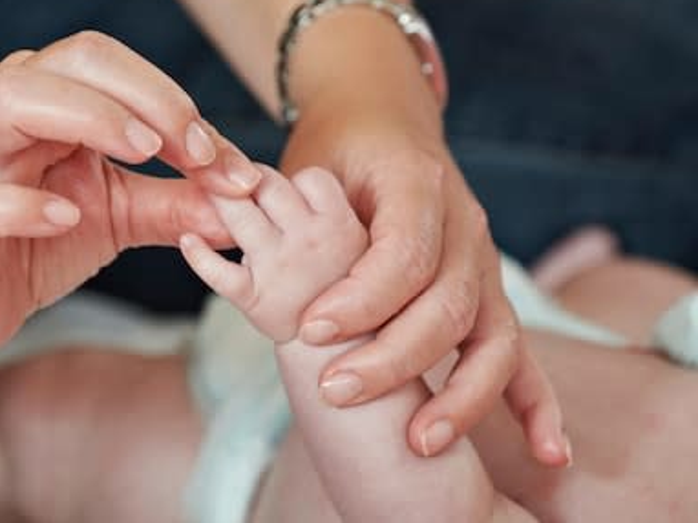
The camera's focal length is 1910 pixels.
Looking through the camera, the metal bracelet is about 71.8cm away.
